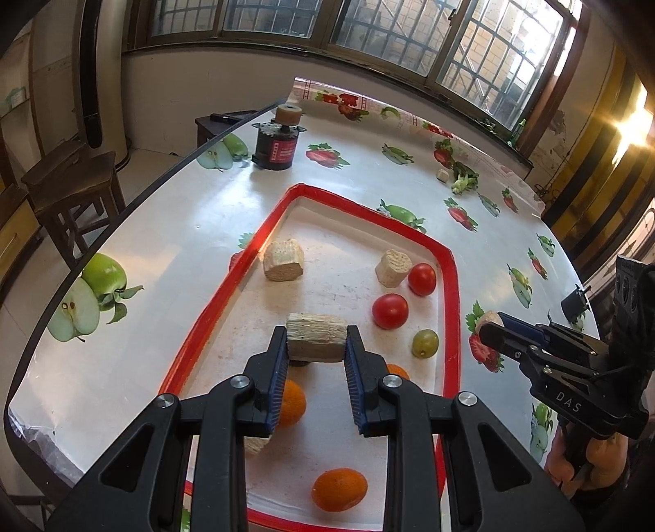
Width-wise, the small beige chunk at pixel x=315, y=337 comes in at 3 cm.
Between the green grape at pixel x=426, y=340 and the small beige chunk at pixel x=315, y=337, the one that lies farther from the camera is the green grape.
